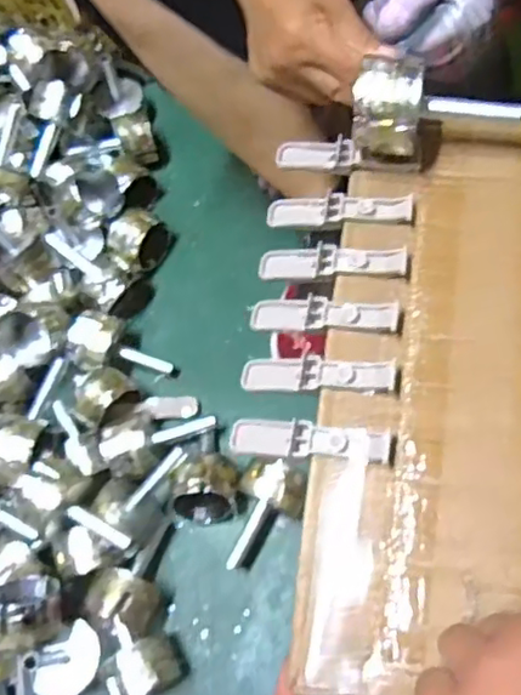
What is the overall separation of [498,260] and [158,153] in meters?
0.555

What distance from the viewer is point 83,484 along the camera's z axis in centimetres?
66.5

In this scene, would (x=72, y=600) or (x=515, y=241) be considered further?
(x=72, y=600)

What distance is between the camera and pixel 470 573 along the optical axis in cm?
37.6

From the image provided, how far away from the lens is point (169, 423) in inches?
29.64

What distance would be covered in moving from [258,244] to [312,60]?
372mm

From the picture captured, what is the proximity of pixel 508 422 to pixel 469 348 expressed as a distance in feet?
0.168

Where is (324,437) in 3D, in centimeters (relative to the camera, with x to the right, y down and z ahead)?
(3.8, 5.1, 41.4)

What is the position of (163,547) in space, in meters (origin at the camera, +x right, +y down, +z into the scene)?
(-0.092, 0.193, 0.715)

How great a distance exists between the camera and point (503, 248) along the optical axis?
44.6 cm

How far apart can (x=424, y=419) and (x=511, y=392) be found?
0.054 m

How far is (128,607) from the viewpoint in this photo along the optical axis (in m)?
0.648

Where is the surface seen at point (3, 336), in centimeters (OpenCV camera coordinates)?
(-25.8, -1.3, 74.9)

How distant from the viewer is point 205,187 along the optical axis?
33.88 inches

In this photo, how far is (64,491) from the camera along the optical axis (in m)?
0.644

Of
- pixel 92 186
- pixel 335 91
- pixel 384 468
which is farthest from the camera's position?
pixel 92 186

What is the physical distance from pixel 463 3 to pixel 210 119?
0.251 meters

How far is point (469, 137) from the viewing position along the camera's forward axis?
0.477 metres

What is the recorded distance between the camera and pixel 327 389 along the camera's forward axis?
17.01 inches

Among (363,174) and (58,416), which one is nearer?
(363,174)

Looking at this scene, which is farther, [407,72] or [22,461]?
[22,461]

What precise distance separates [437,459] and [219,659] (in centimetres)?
37.8

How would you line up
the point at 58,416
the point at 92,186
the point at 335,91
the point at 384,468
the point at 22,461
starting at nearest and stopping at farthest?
1. the point at 384,468
2. the point at 335,91
3. the point at 22,461
4. the point at 58,416
5. the point at 92,186
